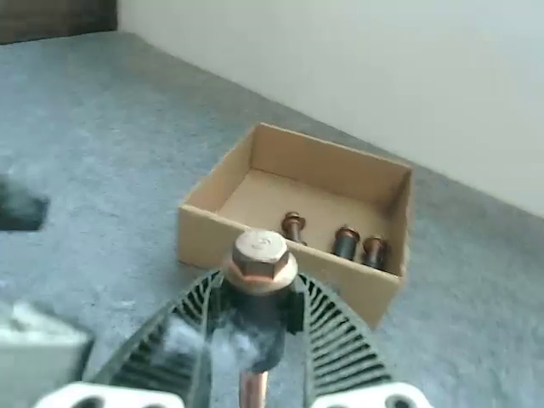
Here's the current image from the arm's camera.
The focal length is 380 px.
As the crow flies, the dark sleeve at pixel (251, 324) to the spot at (200, 118) is 43 centimeters.
Between the spot at (173, 70) and the bolt at pixel (264, 257), the greater distance from the camera belongs to the spot at (173, 70).
The distance between the lens and the dark sleeve at pixel (251, 324) is 11 centimeters.
